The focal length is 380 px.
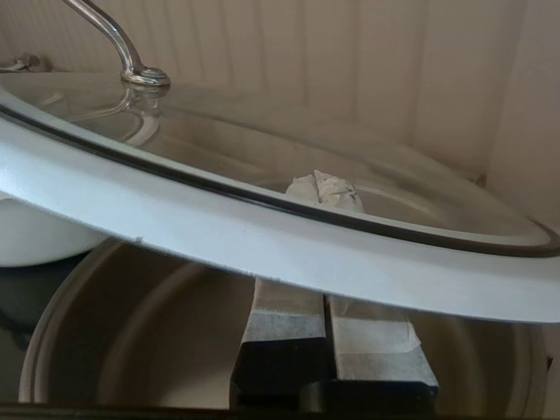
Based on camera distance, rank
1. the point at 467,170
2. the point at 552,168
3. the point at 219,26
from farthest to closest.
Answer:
the point at 219,26, the point at 467,170, the point at 552,168

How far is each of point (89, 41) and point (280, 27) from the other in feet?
1.989

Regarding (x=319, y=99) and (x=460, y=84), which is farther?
(x=319, y=99)

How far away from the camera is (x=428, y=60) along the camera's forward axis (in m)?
0.338

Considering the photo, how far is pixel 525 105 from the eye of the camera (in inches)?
11.83

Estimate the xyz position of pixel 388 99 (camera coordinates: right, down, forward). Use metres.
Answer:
(0.114, -0.116, 0.390)

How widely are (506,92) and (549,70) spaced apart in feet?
0.110

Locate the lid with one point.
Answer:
(272, 245)

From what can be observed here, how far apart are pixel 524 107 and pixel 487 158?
58 mm

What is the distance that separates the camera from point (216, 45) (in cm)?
53.5

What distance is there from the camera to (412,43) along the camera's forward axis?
0.340 m

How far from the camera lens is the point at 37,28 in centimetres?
103.3

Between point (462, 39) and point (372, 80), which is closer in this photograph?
point (462, 39)

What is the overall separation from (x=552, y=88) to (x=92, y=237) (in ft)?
1.632

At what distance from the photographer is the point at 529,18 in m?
0.270

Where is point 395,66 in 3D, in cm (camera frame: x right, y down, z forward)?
(11.4, -14.1, 36.4)

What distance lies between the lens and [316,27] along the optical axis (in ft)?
1.327

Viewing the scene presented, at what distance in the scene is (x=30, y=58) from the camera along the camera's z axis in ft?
3.802
